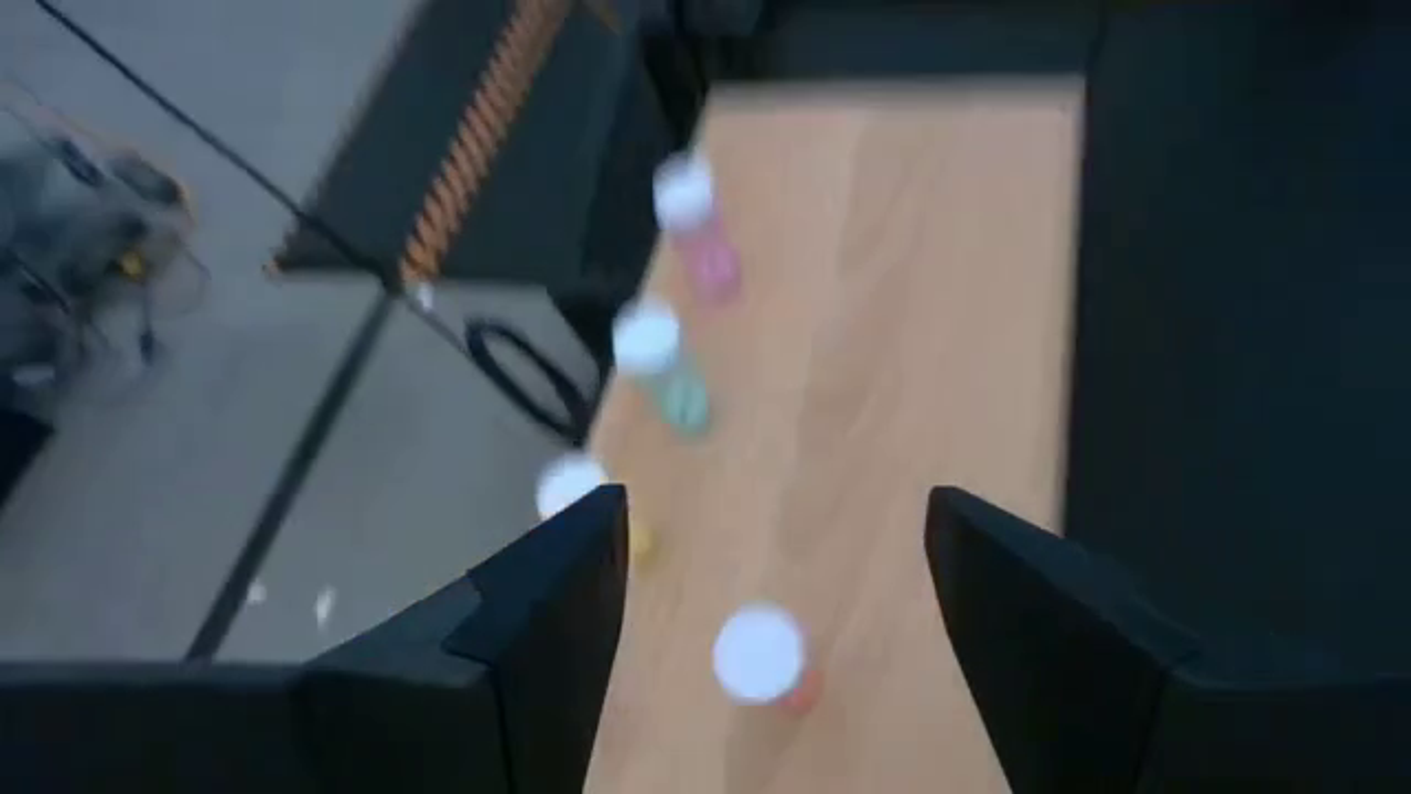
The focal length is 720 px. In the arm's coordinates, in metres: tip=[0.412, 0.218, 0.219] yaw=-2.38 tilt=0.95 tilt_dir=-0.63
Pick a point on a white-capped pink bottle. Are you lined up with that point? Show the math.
White-capped pink bottle: at (761, 660)
Going straight down, the gripper lands at: (860, 720)
Error right in the picture ≈ -0.024 m
Error up in the picture ≈ 0.007 m
Picture right, in the arm's axes = (cos(yaw), sin(yaw)) = (cos(-2.38), sin(-2.38)) = (-0.724, -0.690)
Picture up, in the arm's axes = (-sin(yaw), cos(yaw)) = (0.690, -0.724)
Move = error right * picture right + error up * picture up = -0.024 * (-0.724, -0.690) + 0.007 * (0.690, -0.724) = (0.022, 0.011) m
Target = tip + move = (0.412, 0.218) + (0.022, 0.011) = (0.434, 0.229) m
Distance to move = sqrt(0.022^2 + 0.011^2) = 0.025 m
Lined up (within 0.02 m)? 0.025 >= 0.02, so no
